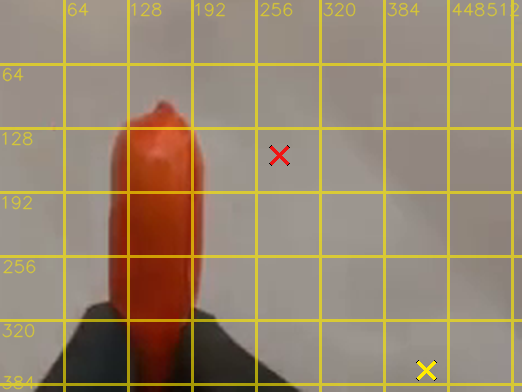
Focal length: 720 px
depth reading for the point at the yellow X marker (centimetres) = 22.1
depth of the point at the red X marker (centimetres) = 23.9
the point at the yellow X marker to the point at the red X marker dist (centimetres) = 7.7
